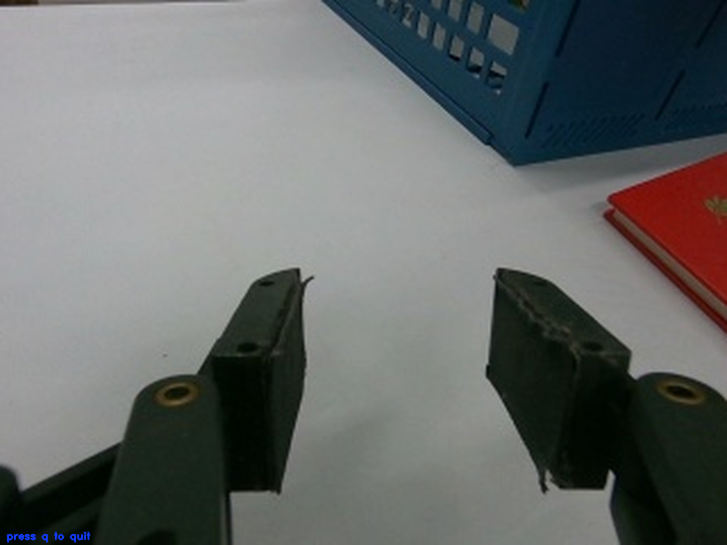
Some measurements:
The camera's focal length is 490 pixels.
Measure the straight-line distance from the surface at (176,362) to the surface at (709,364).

~0.166 meters

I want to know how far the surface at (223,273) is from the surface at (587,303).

~0.126 meters

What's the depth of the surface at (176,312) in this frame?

~0.151 meters

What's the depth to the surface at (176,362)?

~0.138 meters

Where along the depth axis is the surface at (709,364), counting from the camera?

~0.159 meters

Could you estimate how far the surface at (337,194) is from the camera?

~0.203 meters

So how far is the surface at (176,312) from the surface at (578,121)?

~0.193 meters

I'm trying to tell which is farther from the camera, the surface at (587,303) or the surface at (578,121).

the surface at (578,121)

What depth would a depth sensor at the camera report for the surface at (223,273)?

~0.164 meters

